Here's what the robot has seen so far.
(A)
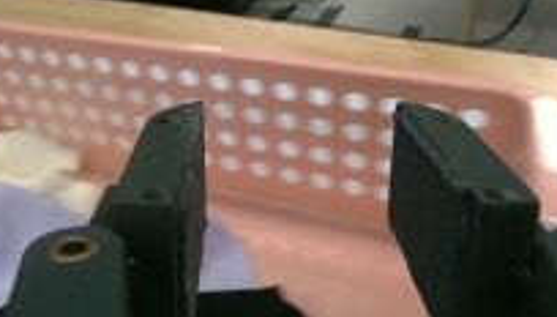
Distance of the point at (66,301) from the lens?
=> 61 mm
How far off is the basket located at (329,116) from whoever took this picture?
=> 247 mm
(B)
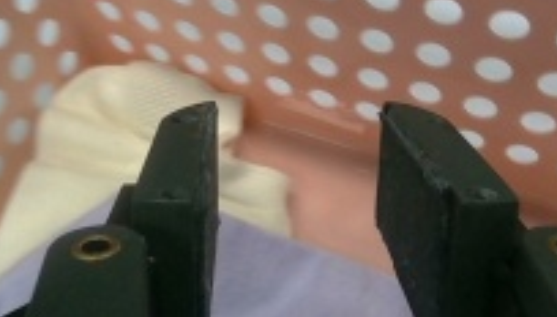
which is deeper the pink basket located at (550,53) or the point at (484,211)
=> The pink basket located at (550,53)
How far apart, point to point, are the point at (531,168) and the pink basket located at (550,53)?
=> 45 mm
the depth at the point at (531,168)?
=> 173 mm
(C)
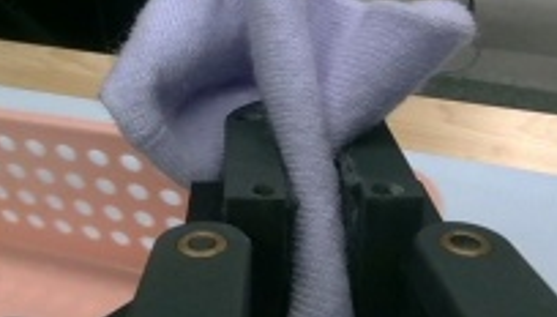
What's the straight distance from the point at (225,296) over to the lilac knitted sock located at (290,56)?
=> 43 mm
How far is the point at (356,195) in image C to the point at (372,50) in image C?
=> 27 mm
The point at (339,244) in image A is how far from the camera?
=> 271 mm
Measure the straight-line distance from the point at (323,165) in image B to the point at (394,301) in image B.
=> 51 mm
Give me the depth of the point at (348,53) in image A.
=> 424 mm
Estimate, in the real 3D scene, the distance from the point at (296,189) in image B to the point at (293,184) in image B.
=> 2 mm
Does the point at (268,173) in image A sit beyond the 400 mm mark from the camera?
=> No
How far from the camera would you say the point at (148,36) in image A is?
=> 462 mm
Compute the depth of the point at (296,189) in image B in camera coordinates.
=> 193 mm
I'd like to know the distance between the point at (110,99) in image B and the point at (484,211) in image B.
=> 149 mm
